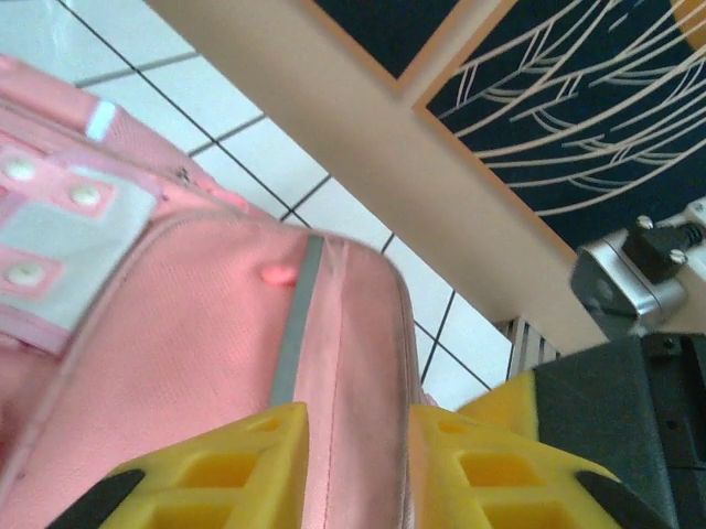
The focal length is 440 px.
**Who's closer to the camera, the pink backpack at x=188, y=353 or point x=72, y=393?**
point x=72, y=393

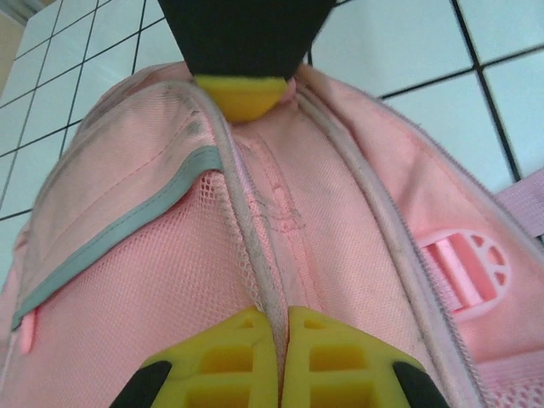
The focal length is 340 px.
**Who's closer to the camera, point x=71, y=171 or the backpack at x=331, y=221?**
backpack at x=331, y=221

